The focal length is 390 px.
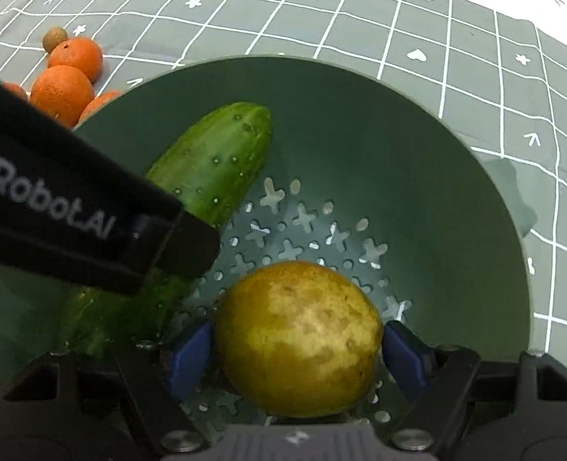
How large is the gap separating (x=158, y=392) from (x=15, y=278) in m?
0.098

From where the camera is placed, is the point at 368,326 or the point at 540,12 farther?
the point at 540,12

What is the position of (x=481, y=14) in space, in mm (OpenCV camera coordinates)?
(187, -207, 298)

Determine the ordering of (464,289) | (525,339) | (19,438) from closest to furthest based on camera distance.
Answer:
(19,438) → (525,339) → (464,289)

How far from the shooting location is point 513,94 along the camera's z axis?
0.254 metres

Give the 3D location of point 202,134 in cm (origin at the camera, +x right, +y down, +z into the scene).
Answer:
(-3.2, -3.8, 15.1)

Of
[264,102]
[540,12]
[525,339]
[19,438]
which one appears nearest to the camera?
[19,438]

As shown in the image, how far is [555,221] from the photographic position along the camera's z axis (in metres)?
0.212

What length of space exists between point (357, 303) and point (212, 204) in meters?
0.063

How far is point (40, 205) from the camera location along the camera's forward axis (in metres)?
0.067

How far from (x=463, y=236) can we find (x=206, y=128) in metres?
0.112

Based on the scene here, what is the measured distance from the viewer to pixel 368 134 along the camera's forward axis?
0.163 metres

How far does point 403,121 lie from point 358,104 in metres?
0.020

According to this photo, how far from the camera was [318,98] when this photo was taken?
0.162m

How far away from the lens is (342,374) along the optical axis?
0.114 m

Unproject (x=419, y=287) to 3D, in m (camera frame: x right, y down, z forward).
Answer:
(0.061, 0.026, 0.169)

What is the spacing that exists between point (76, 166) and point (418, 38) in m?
0.290

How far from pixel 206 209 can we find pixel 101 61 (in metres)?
0.197

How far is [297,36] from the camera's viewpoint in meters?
0.272

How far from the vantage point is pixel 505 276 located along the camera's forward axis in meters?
0.126

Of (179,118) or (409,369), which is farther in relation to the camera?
(179,118)

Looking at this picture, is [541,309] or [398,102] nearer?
[398,102]

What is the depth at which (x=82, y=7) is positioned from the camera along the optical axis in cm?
30.3
